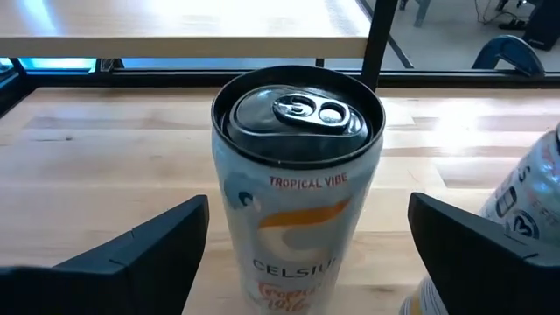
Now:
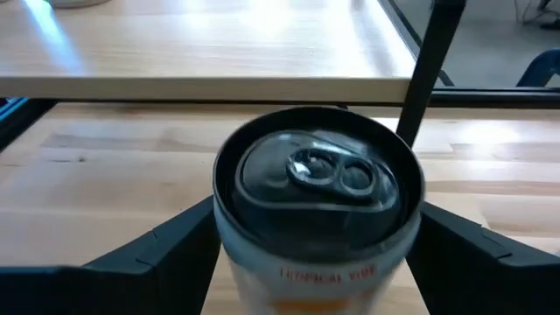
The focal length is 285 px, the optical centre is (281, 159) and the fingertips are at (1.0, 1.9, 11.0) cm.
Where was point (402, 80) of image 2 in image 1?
[362, 39]
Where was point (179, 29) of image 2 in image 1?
[158, 1]
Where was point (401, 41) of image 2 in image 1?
[362, 13]
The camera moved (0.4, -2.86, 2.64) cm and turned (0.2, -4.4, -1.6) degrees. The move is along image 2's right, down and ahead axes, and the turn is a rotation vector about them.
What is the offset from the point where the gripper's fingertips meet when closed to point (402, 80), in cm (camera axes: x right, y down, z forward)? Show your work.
Match in image 1: (362, 39)
Lens distortion: small
Corrected for the turn = (362, 39) rotated by (-0.2, 4.4, 1.6) degrees = (390, 40)
Disparity in y = 40 - 80 = -40 px
Pixels from centre = 40 - 159 = -119 px
Depth = (focal length * move down - pixels from centre * move ahead) / disparity = (285 * (-2.86) - (-119) * 2.64) / (-40) = (-815.1 - (-314.16)) / (-40) = -500.94 / (-40) = 12.5 cm
Right of the camera = (x - centre x) * depth / focal length = (402 - 281) * 12.5 / 285 = 5.3 cm
Down from the camera = (y - centre y) * depth / focal length = (80 - 159) * 12.5 / 285 = -3.5 cm
Offset = (right, down, depth) - fingertips = (5.3, -3.5, 12.5) - (1.0, 1.9, 11.0) = (4.3, -5.4, 1.5) cm
Between the fingers? no
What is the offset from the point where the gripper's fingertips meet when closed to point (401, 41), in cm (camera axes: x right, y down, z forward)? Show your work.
Match in image 1: (362, 13)
Lens distortion: small
Corrected for the turn = (362, 13) rotated by (-0.2, 4.4, 1.6) degrees = (390, 13)
Disparity in y = 13 - 41 = -28 px
Pixels from centre = 13 - 159 = -146 px
Depth = (focal length * move down - pixels from centre * move ahead) / disparity = (285 * (-2.86) - (-146) * 2.64) / (-28) = (-815.1 - (-385.44)) / (-28) = -429.66 / (-28) = 15.3 cm
Right of the camera = (x - centre x) * depth / focal length = (401 - 281) * 15.3 / 285 = 6.4 cm
Down from the camera = (y - centre y) * depth / focal length = (41 - 159) * 15.3 / 285 = -6.3 cm
Offset = (right, down, depth) - fingertips = (6.4, -6.3, 15.3) - (1.0, 1.9, 11.0) = (5.4, -8.2, 4.3) cm
Between the fingers? no
